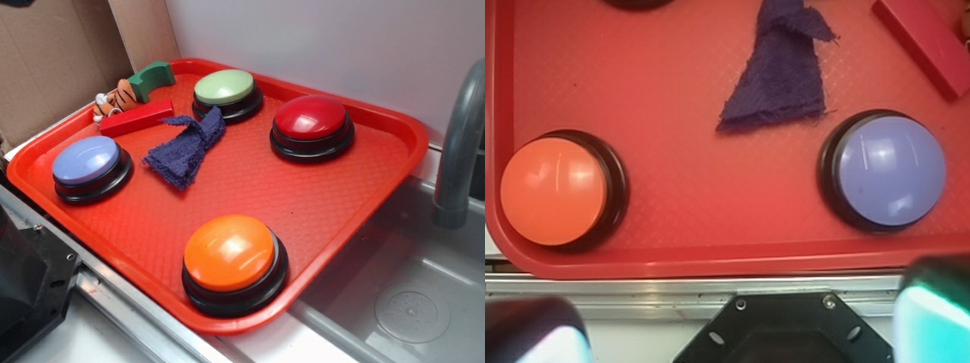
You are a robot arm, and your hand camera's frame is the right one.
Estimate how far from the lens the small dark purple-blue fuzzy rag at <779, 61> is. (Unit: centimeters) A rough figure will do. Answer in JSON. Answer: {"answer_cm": 28}
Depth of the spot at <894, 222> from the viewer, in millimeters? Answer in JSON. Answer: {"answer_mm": 257}
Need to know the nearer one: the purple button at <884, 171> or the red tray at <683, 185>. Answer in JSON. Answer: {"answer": "purple button"}
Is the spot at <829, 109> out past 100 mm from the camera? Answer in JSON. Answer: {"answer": true}
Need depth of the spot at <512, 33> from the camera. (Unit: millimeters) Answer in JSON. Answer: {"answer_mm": 305}
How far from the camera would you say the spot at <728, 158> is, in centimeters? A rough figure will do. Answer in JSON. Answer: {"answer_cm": 29}
